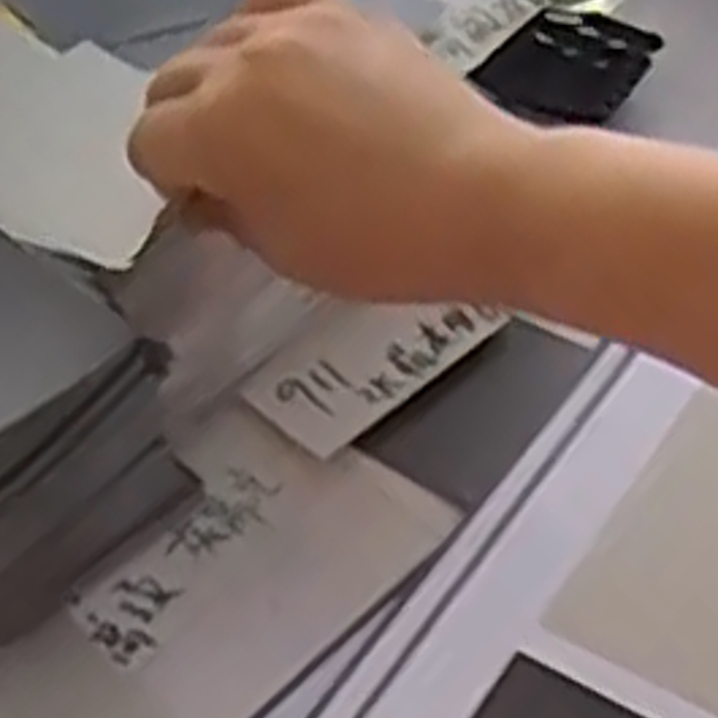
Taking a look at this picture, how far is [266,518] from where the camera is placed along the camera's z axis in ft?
1.687

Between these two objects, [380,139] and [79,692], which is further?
[79,692]

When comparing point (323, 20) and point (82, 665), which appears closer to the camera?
point (323, 20)

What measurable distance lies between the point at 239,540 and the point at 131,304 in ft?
0.271

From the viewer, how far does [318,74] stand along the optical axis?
416mm

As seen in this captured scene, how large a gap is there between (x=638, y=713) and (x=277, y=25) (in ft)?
0.697

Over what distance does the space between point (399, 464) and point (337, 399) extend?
0.034 metres

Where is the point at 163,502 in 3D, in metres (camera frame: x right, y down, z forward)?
(-0.063, 0.046, 0.522)

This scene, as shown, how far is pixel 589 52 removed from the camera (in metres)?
0.654

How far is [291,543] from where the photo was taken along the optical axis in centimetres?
50.7

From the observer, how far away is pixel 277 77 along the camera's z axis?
41.8cm

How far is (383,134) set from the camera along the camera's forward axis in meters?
0.410

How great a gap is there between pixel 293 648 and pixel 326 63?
0.177 metres

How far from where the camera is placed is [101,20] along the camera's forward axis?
627 millimetres

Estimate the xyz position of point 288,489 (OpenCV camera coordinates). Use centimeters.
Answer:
(-2.3, 4.2, 52.1)

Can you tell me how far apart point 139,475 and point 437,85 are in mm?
169

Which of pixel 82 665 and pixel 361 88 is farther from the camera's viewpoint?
pixel 82 665

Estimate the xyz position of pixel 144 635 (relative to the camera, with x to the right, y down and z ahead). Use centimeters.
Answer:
(-6.4, 8.3, 49.1)

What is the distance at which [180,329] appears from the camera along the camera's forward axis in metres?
0.517

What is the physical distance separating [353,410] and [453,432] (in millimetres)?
36

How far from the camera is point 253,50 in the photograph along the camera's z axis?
425 millimetres
